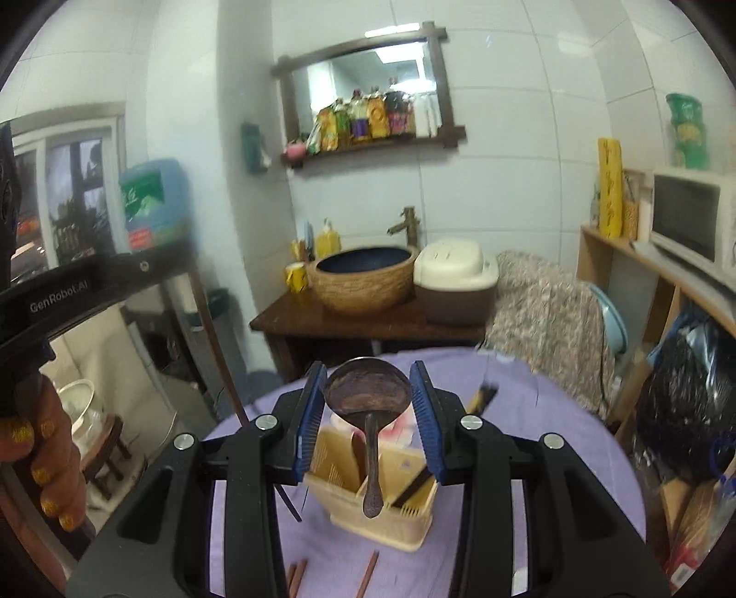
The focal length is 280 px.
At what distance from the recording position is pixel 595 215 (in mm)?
825

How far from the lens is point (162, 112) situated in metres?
0.746

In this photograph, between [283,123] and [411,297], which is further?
[283,123]

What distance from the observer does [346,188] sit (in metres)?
1.128

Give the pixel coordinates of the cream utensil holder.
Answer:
[381, 511]

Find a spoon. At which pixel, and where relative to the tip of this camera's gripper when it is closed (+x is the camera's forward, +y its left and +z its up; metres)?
(365, 390), offset (-0.014, 0.002, -0.003)

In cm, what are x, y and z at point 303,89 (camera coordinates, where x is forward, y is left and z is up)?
(98.2, 28.7, 92.1)

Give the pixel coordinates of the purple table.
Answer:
[552,414]

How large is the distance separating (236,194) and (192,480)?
39.89 inches

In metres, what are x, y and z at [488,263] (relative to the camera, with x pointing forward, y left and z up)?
(0.770, -0.351, 0.099)

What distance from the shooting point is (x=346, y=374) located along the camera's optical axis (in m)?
0.122

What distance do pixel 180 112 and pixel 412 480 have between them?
50.57 inches

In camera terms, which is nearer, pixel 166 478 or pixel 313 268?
pixel 166 478

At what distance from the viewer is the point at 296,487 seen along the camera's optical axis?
1.156ft

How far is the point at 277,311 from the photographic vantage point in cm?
101.9

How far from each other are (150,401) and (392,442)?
1.128m

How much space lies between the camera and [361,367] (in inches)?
4.87

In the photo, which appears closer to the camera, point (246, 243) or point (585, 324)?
point (585, 324)

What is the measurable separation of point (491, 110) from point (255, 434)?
3.921ft

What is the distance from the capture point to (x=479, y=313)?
707mm
